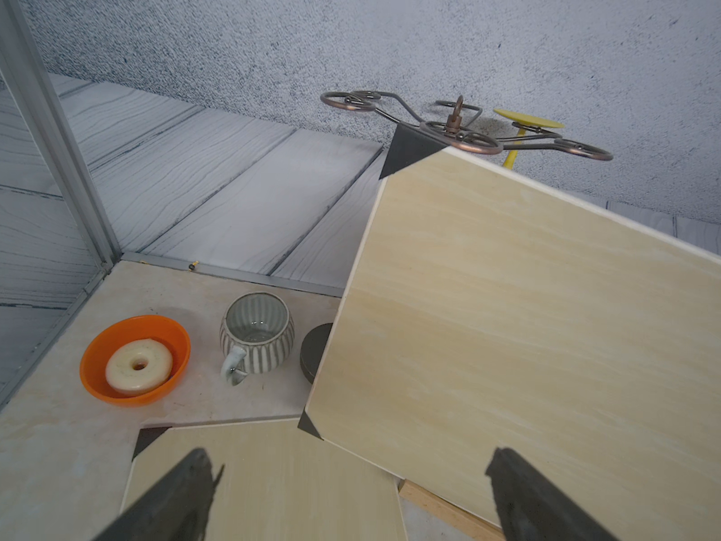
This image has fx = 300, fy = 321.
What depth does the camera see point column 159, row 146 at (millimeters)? 403 mm
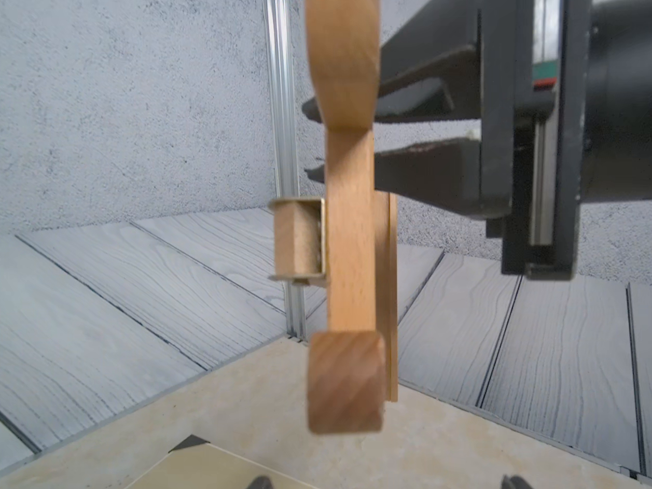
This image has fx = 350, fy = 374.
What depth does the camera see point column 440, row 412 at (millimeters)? 460 mm
